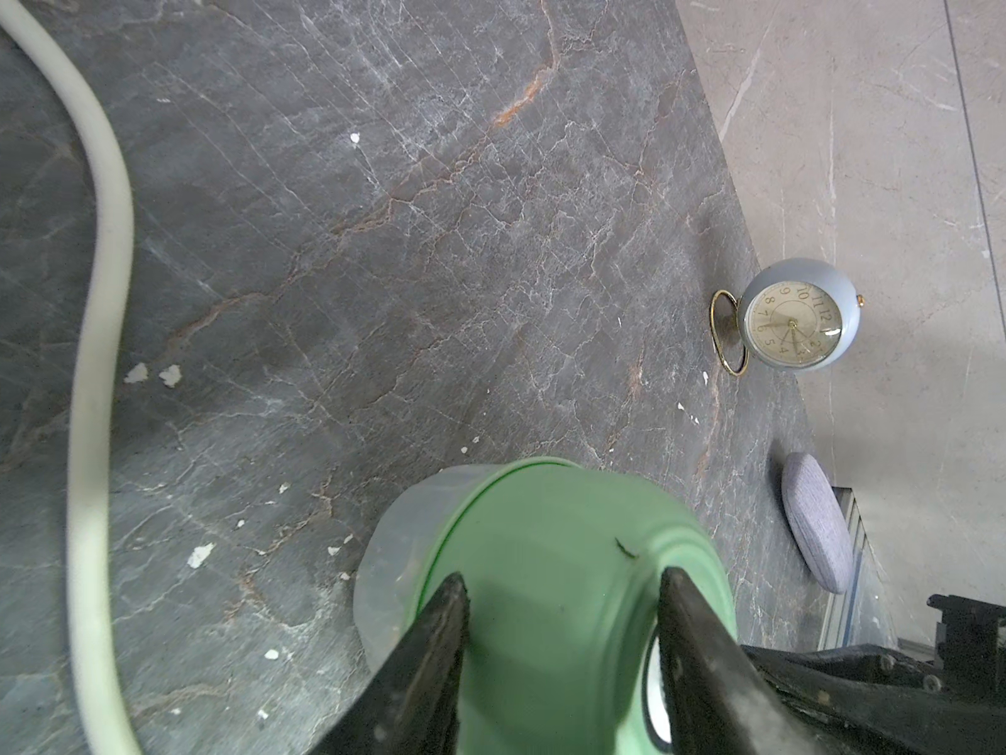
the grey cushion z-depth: 399 millimetres
